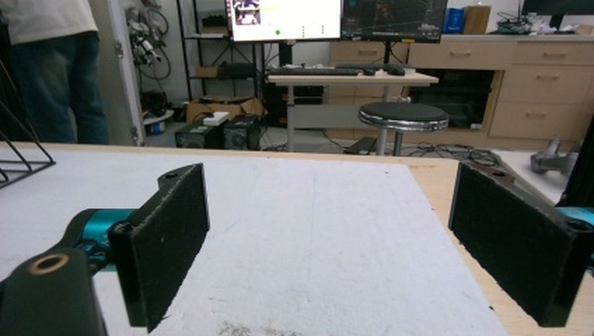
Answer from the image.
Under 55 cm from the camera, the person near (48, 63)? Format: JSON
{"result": false}

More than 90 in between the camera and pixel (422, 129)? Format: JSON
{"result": false}

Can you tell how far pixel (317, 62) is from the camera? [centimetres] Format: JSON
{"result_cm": 300.7}

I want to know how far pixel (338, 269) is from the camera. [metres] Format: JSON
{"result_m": 0.230}

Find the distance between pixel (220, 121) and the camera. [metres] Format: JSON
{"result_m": 1.759}

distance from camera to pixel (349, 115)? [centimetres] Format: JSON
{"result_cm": 192.0}

